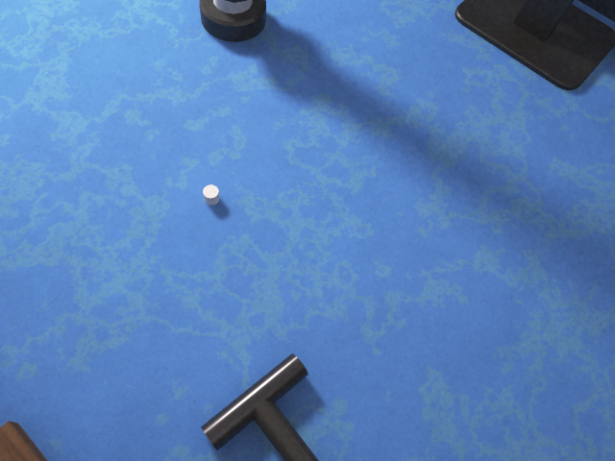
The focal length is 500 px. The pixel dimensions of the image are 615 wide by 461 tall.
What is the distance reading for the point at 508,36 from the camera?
29.92 inches

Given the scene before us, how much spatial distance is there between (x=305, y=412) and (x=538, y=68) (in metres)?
0.588

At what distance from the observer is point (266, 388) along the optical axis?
1.583 feet

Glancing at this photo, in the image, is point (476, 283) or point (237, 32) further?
point (237, 32)

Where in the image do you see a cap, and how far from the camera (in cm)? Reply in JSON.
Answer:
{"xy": [210, 195], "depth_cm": 58.1}

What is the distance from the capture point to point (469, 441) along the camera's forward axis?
0.504 metres

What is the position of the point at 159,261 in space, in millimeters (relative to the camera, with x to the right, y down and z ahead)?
(-164, 34, 557)

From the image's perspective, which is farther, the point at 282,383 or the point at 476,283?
the point at 476,283

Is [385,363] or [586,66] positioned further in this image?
[586,66]

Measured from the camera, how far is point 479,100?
0.710m

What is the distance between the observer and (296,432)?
474mm

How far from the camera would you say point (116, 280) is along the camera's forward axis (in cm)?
54.3

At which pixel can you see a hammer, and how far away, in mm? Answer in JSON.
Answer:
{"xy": [264, 413], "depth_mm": 473}

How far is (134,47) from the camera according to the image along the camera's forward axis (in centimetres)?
69.2

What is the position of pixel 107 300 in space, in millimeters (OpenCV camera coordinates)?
(-211, 74, 532)

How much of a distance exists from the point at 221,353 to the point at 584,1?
26.94 inches

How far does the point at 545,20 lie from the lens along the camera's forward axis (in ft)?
2.424

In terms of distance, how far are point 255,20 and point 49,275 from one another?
423 mm

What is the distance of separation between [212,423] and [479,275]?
0.336m
